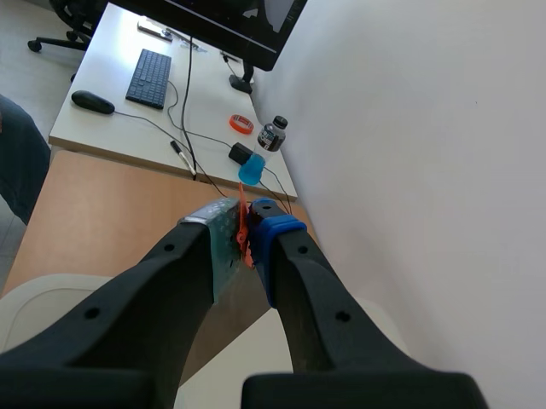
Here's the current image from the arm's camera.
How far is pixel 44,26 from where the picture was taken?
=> approximately 230.1 cm
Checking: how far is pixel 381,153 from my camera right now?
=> approximately 83.2 cm
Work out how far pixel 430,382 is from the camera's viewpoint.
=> approximately 4.1 cm
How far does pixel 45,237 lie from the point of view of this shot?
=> approximately 59.7 cm
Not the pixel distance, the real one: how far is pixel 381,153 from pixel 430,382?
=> approximately 83.9 cm
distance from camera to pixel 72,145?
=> approximately 78.3 cm
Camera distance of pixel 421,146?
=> approximately 73.4 cm
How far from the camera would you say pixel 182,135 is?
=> approximately 100.4 cm
